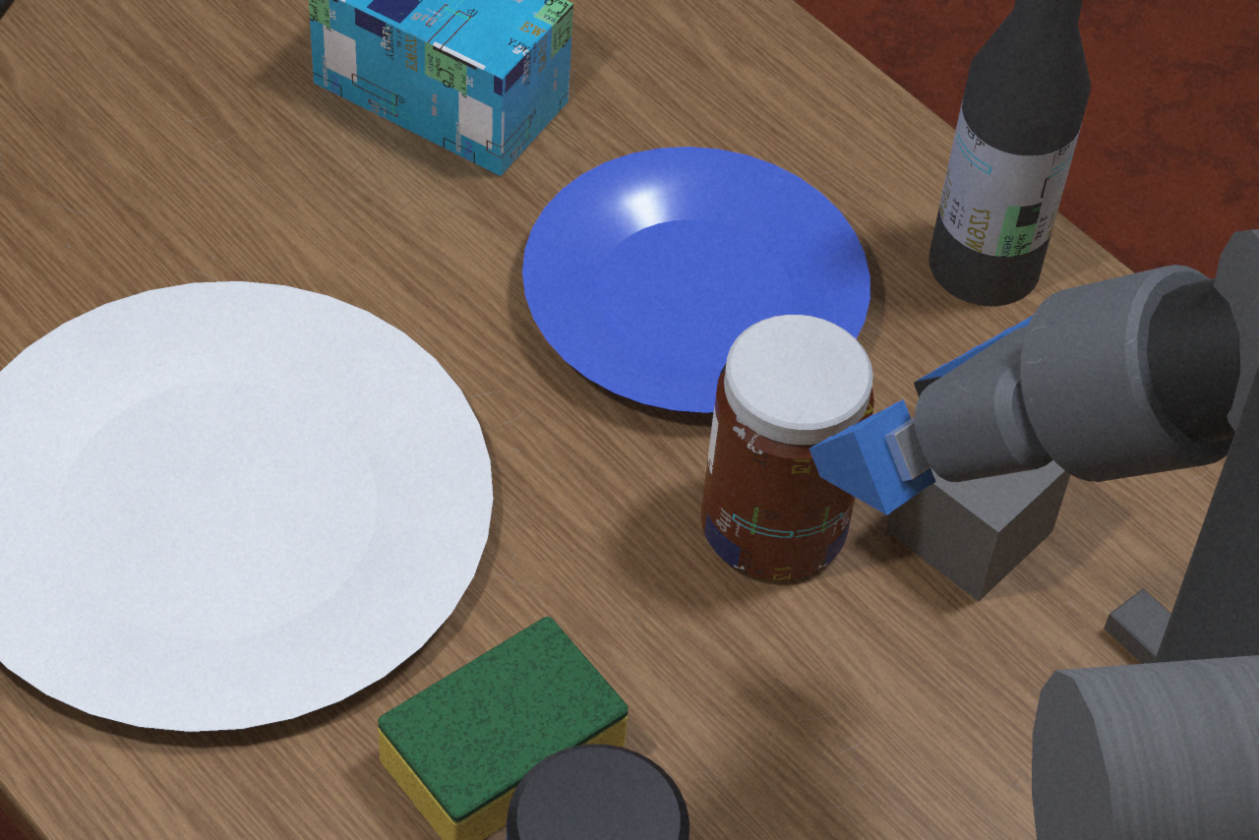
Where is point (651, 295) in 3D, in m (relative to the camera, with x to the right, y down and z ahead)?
(0.012, -0.065, 1.354)

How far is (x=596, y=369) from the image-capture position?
130.6cm

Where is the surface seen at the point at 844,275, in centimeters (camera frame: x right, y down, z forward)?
(11.2, -7.5, 135.4)

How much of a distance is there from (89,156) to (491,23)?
9.05 inches

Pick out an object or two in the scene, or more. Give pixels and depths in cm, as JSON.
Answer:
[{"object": "jar", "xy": [769, 443], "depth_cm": 117.0}, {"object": "plate", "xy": [230, 505], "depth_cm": 125.9}]

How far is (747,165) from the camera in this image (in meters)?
1.395

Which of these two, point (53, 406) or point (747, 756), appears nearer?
point (747, 756)

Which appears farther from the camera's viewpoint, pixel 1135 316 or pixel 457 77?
pixel 457 77

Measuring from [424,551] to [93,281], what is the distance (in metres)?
0.247

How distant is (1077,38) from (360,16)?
1.249 ft

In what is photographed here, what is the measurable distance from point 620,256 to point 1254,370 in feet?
1.756

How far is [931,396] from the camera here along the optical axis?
3.243 ft

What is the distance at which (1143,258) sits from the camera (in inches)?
96.64

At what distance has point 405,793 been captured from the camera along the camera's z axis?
117.1cm

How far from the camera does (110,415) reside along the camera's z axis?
4.225ft

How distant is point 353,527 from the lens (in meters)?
1.255

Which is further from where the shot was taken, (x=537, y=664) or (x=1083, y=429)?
(x=537, y=664)

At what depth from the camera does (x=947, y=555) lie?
1.249m
